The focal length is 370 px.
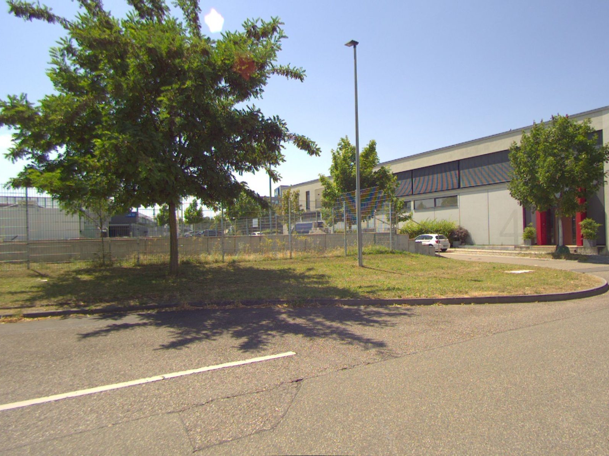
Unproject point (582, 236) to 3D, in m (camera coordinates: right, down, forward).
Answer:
(18.68, 0.56, 24.64)

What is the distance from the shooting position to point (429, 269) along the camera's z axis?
11857 mm

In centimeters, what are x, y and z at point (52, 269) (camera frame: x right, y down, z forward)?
(-602, 96, 912)

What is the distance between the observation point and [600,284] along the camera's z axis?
32.6ft

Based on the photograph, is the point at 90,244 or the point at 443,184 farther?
the point at 443,184

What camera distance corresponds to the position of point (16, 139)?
27.1ft

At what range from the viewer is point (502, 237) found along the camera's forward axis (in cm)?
3096

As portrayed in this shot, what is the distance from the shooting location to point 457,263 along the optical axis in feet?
45.5

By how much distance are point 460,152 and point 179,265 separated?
30.9 m

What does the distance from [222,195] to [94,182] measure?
4028mm

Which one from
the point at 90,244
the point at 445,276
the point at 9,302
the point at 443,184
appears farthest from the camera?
the point at 443,184

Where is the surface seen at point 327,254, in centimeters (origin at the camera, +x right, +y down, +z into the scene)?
(88, 96, 1399)

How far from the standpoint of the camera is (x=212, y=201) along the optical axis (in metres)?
12.5

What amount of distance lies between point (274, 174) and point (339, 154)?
8.56m

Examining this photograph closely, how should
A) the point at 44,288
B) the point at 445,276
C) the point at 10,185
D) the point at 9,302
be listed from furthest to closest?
1. the point at 445,276
2. the point at 10,185
3. the point at 44,288
4. the point at 9,302

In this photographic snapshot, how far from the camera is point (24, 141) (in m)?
9.36

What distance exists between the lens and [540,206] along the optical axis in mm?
22868

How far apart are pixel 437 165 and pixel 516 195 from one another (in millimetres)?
12739

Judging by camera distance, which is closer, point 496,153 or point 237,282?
point 237,282

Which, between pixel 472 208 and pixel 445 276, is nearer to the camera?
pixel 445 276

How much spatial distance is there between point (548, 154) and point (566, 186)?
2497mm

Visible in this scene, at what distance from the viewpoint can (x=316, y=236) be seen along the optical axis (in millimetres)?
15460

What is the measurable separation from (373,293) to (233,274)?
12.3 feet
